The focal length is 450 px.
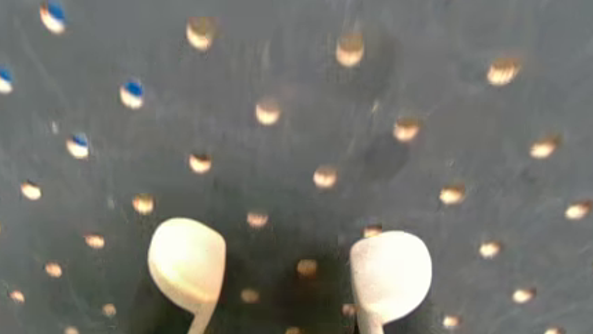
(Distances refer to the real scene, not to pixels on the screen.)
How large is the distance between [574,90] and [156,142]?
7.7 centimetres

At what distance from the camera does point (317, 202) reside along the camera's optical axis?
0.10 meters

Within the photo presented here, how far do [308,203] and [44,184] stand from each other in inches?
2.40

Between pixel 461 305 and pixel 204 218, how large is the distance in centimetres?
6.5

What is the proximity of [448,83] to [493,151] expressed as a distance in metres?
0.02

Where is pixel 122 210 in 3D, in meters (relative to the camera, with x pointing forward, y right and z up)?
(0.101, -0.041, -0.010)

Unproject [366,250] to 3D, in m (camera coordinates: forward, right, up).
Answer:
(0.077, 0.012, -0.014)

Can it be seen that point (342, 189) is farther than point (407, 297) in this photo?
Yes

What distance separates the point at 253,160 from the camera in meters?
0.09

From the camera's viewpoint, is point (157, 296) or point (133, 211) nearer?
point (157, 296)

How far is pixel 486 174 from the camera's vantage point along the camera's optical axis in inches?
3.54

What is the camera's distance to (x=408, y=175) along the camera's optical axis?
92 mm

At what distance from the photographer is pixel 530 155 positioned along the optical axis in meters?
0.09

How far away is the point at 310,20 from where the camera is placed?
78mm

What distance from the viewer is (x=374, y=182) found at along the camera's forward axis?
0.09m

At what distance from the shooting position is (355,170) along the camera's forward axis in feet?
0.30

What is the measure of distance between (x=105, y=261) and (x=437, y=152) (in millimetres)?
84

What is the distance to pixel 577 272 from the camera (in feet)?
0.34

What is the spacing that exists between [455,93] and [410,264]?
0.03 m

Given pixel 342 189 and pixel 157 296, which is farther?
pixel 342 189

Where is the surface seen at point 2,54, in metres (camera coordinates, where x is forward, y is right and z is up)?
(0.084, -0.057, 0.022)
